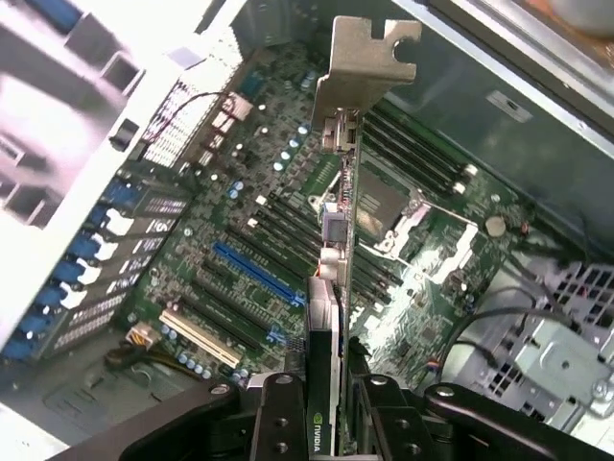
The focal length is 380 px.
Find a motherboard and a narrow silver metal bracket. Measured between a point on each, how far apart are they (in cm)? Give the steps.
Motherboard: at (221, 293), depth ≈ 36.5 cm
Narrow silver metal bracket: at (366, 69), depth ≈ 10.3 cm
Offset across the image ≈ 14.2 cm
Depth offset = 36.5 - 10.3 = 26.2 cm
Distance = √(offset across the image² + depth offset²) = √(14.2² + 26.2²) = 29.8 cm
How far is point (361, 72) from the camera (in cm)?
10.4
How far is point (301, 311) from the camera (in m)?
0.366
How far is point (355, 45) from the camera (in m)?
0.103
